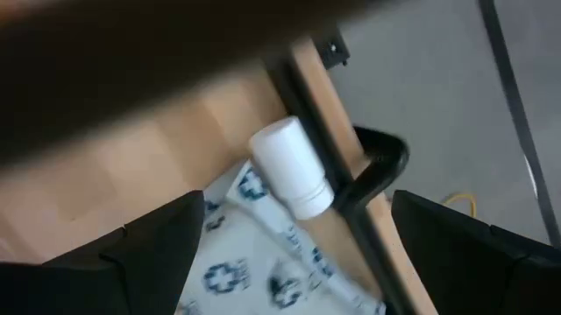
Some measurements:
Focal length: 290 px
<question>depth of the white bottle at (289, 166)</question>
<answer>0.179 m.</answer>
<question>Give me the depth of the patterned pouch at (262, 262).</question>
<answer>0.183 m.</answer>
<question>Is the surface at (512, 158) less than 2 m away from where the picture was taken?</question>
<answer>Yes.</answer>
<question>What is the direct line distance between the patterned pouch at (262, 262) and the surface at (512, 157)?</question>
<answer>1.667 m.</answer>
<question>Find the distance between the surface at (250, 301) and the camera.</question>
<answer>0.192 m.</answer>
